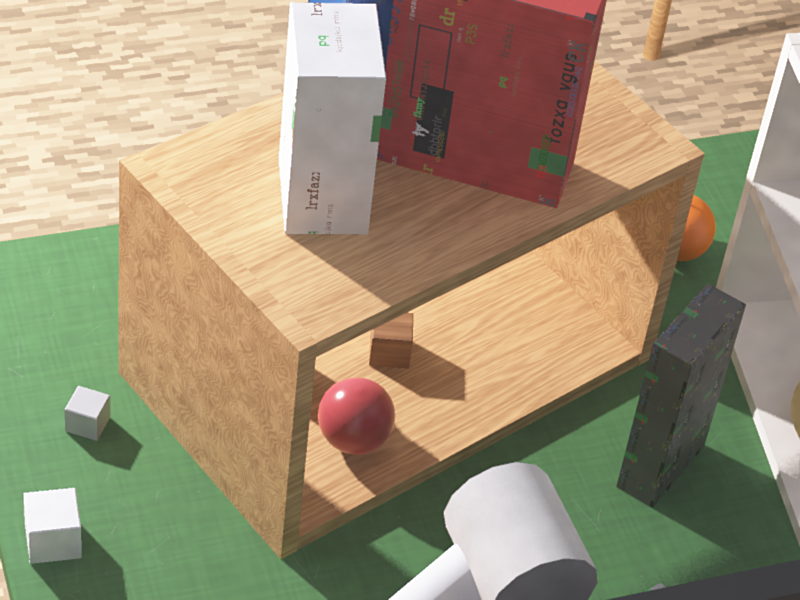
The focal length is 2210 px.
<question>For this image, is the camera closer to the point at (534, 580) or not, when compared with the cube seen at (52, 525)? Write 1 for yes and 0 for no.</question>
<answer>1</answer>
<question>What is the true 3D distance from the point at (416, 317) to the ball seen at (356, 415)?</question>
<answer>about 0.6 ft</answer>
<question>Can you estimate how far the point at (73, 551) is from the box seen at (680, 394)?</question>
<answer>about 1.7 ft</answer>
